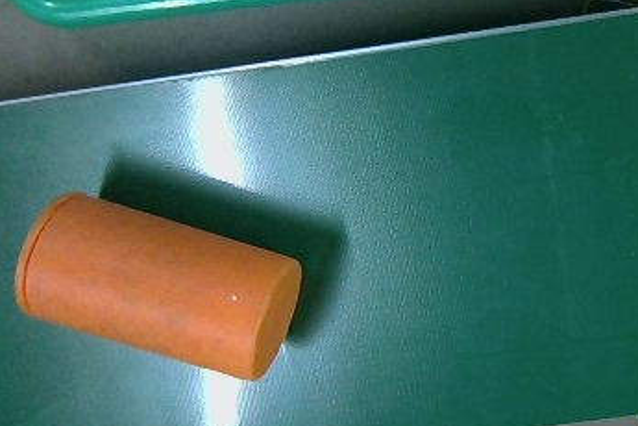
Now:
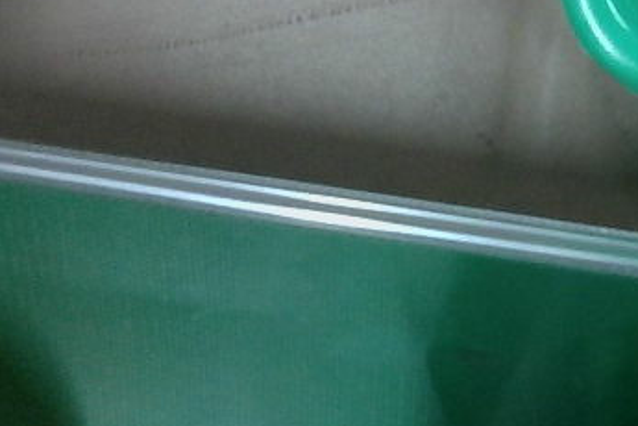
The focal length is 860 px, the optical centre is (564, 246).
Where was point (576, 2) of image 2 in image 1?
out of view
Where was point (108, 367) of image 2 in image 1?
out of view
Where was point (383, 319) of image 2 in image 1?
out of view
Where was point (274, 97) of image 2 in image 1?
out of view
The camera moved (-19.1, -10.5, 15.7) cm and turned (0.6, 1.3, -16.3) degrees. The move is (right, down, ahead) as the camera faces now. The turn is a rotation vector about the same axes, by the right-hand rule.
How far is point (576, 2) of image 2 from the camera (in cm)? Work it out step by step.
In image 1: out of view, so can't triangulate
Estimated depth ≈ 17.5 cm
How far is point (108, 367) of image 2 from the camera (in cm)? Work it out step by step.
In image 1: out of view, so can't triangulate
Estimated depth ≈ 15.0 cm
